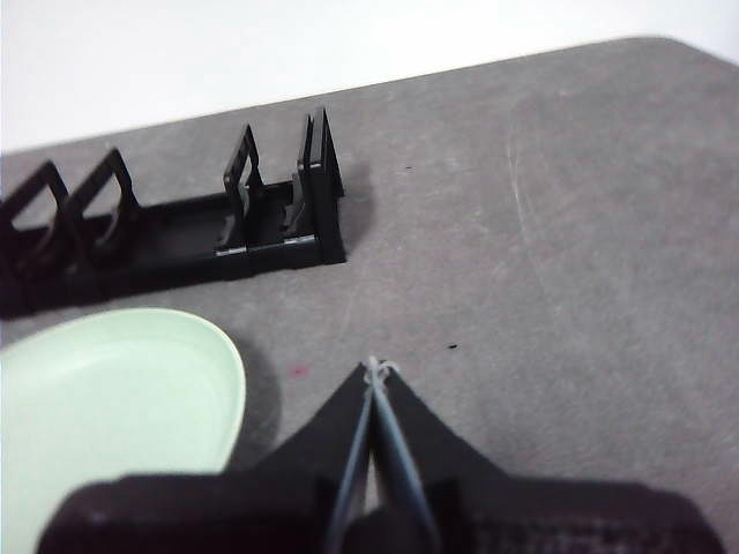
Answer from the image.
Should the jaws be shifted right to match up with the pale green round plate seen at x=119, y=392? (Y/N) N
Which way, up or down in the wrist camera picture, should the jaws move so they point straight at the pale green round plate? Down
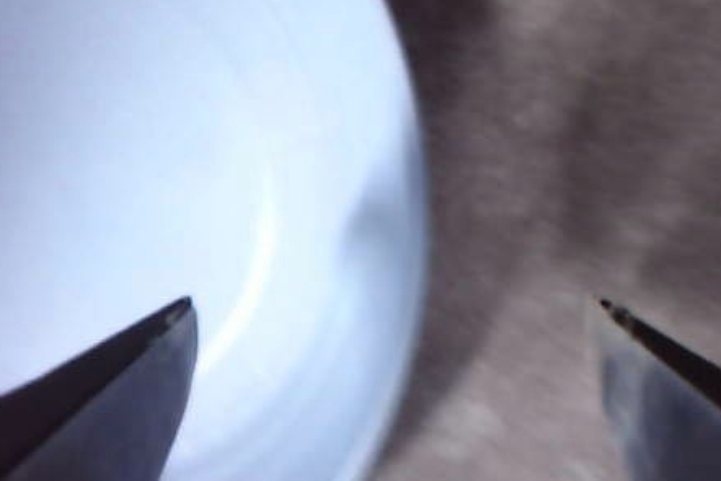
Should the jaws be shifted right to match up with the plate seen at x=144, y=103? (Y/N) N
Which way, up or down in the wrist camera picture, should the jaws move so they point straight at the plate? Up
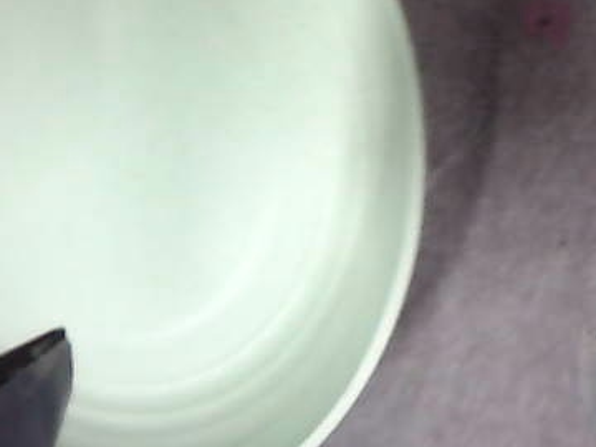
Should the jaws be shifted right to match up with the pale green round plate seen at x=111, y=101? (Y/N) N
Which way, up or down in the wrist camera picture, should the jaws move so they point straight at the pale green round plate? Up
